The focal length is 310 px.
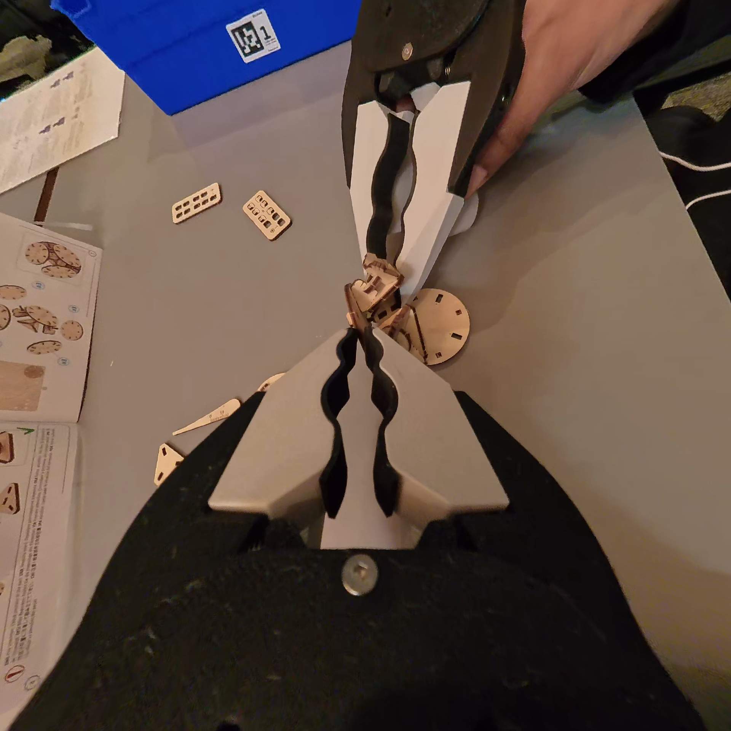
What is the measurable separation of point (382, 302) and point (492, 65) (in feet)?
0.340

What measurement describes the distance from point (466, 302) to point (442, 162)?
0.086m

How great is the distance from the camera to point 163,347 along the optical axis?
0.262 m

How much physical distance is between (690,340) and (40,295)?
47.1 cm

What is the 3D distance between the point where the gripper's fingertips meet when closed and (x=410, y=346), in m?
0.045

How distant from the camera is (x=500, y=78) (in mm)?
119

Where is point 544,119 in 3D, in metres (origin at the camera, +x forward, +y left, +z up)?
(0.223, -0.131, 0.179)

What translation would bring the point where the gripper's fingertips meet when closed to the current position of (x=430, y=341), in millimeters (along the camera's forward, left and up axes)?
(46, -42, 1)

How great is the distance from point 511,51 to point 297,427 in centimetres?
15.8

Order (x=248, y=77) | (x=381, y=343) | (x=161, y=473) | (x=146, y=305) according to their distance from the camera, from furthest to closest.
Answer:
(x=248, y=77), (x=146, y=305), (x=161, y=473), (x=381, y=343)

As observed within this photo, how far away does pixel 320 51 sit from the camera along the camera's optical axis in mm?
308

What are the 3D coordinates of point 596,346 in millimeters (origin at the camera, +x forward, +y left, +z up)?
(174, -131, 11)

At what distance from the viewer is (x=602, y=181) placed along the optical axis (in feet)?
0.651

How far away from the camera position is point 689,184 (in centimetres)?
19.2

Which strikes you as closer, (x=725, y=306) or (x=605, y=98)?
(x=725, y=306)

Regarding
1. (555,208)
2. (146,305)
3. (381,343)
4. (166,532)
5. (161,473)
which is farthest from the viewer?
(146,305)

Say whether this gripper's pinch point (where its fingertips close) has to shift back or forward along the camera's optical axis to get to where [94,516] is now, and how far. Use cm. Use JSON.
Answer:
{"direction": "forward", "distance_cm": 8.1}

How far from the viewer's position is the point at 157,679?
4.0cm

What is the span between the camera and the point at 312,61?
1.015 ft

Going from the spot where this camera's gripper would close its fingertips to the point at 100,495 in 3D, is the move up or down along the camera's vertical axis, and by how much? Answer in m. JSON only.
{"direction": "down", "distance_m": 0.115}

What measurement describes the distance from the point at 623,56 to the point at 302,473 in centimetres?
29.3

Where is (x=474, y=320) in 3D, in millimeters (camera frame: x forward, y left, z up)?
(197, -70, 29)

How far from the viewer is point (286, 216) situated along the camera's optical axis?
10.17 inches

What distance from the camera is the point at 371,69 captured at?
0.499 ft

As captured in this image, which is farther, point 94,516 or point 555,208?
point 94,516

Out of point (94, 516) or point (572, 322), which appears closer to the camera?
point (572, 322)

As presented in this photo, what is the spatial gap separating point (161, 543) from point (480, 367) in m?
0.173
